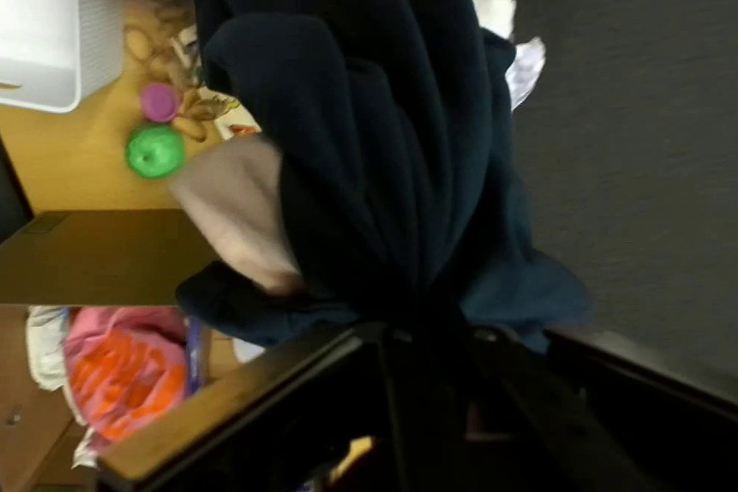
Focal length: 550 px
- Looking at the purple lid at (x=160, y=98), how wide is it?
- about 0.047 m
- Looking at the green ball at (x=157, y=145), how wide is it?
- about 0.075 m
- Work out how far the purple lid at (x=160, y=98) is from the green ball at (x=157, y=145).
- about 0.060 m
